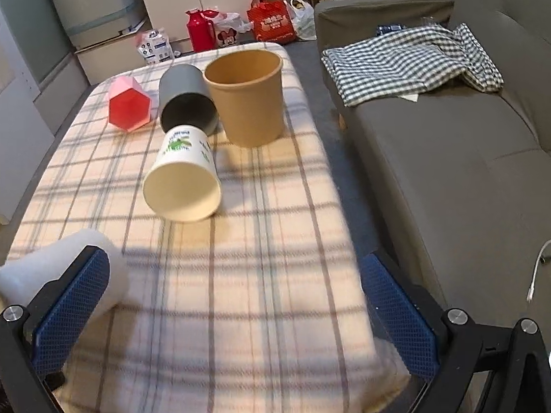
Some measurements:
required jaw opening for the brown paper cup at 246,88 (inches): 3
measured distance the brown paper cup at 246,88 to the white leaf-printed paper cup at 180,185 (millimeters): 113
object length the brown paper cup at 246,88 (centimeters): 12
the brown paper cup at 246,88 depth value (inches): 11
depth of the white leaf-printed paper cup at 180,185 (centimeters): 27
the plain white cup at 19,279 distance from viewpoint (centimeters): 15
